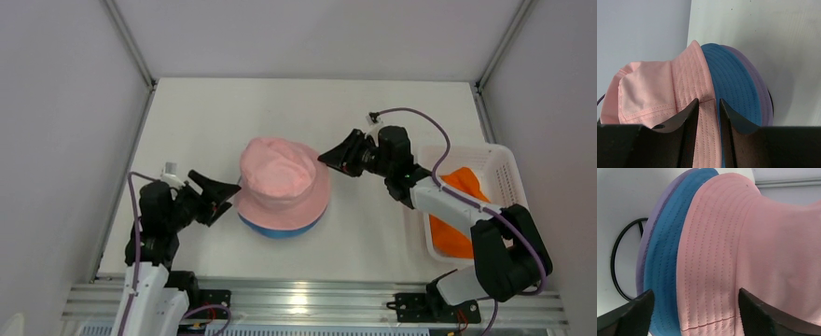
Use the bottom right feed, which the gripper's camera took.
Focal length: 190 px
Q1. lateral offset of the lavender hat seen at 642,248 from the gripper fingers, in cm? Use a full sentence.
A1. The left-right offset of the lavender hat seen at 642,248 with respect to the end effector is 5.0 cm left.

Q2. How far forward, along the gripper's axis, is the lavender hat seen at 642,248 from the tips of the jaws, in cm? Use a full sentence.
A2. Ignoring sideways offset, the lavender hat seen at 642,248 is ahead of the fingertips along the approach axis by 4.6 cm.

